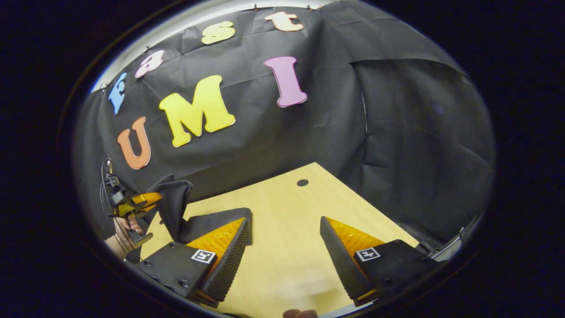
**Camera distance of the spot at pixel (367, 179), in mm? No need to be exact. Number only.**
899

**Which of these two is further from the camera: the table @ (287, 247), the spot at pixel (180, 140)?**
spot at pixel (180, 140)

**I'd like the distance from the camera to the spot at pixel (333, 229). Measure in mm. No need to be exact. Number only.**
113

